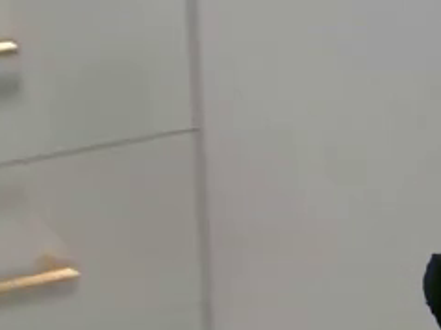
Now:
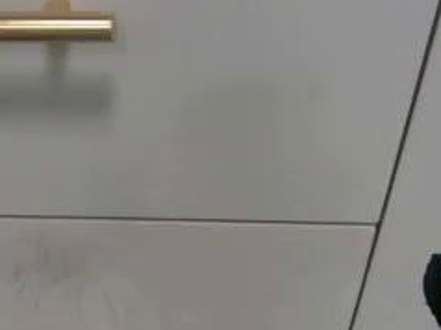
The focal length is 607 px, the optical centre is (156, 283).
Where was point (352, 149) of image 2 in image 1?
[169, 90]
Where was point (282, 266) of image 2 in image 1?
[150, 167]
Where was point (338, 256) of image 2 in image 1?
[180, 155]
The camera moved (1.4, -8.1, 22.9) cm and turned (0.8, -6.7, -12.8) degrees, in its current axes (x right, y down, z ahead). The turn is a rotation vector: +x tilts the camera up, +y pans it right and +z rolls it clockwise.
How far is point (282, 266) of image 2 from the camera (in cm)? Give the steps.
Match in image 1: (150, 167)
Lens distortion: small
Corrected for the turn = (150, 167) rotated by (-0.8, 6.7, 12.8) degrees = (246, 184)
Shift in y = 184 - 266 = -82 px
Pixels from centre = 184 - 283 = -99 px
Depth = (focal length * move down - pixels from centre * move ahead) / shift = (607 * (-8.1) - (-99) * 22.9) / (-82) = (-4916.7 - (-2267.1)) / (-82) = -2649.6 / (-82) = 32.3 cm
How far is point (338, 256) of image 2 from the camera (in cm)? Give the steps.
Match in image 1: (180, 155)
Lens distortion: small
Corrected for the turn = (180, 155) rotated by (-0.8, 6.7, 12.8) degrees = (278, 179)
Shift in y = 179 - 256 = -77 px
Pixels from centre = 179 - 283 = -104 px
Depth = (focal length * move down - pixels from centre * move ahead) / shift = (607 * (-8.1) - (-104) * 22.9) / (-77) = (-4916.7 - (-2381.6)) / (-77) = -2535.1 / (-77) = 32.9 cm
